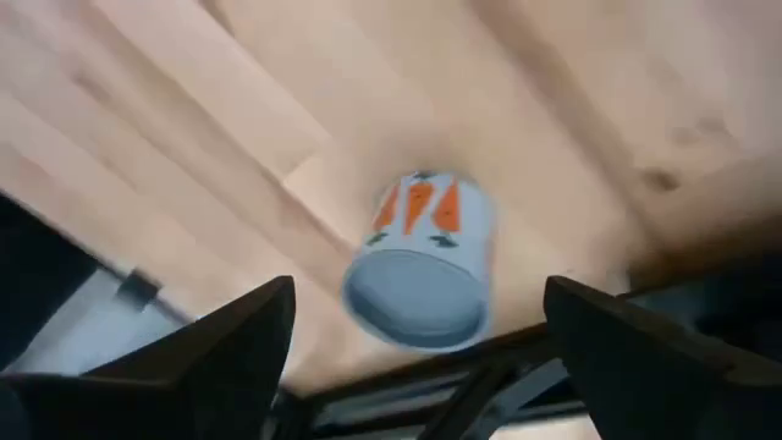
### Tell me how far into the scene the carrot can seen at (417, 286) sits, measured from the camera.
0.16 metres

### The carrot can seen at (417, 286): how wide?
0.05 metres

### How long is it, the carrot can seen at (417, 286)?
0.08 metres

